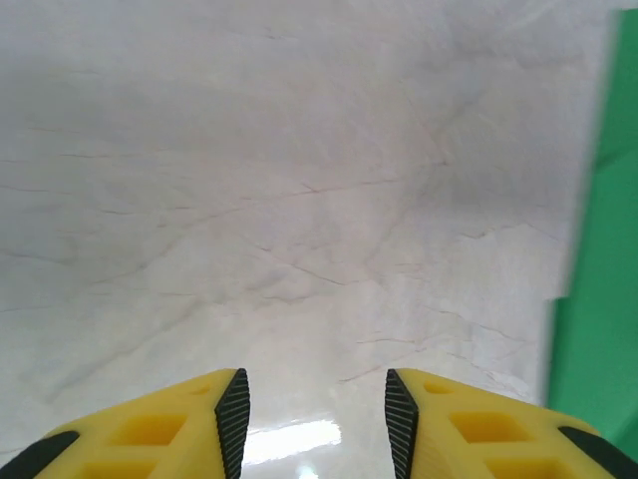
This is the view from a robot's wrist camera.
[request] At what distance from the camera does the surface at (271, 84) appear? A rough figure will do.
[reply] Approximately 20 cm
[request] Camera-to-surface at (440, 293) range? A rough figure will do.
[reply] Approximately 24 cm
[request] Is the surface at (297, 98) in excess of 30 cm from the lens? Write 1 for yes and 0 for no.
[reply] 0
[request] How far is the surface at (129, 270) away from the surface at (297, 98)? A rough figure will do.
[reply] Approximately 12 cm
